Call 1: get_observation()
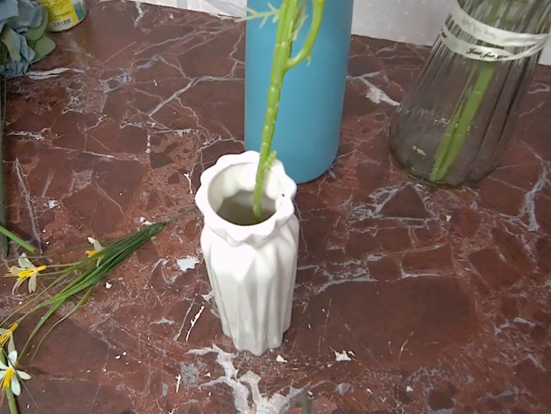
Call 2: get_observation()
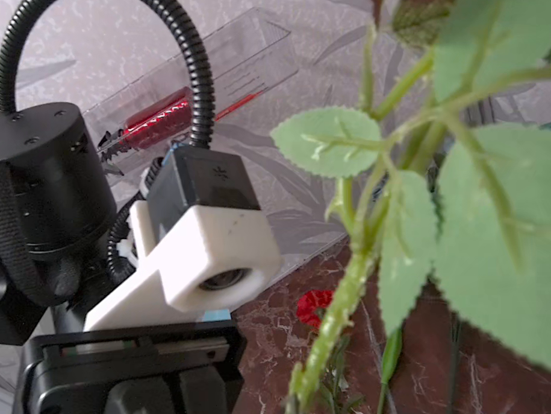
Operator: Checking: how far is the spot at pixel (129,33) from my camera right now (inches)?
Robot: 22.4 inches.
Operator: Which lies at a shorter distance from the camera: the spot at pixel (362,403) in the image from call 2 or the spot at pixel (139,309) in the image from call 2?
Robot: The spot at pixel (139,309) in the image from call 2.
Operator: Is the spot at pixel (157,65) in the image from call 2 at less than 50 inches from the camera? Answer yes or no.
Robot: Yes.
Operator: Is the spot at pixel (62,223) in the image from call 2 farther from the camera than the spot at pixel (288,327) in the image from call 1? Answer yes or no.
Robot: No.
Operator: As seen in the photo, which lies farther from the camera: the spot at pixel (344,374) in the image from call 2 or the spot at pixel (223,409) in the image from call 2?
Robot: The spot at pixel (344,374) in the image from call 2.
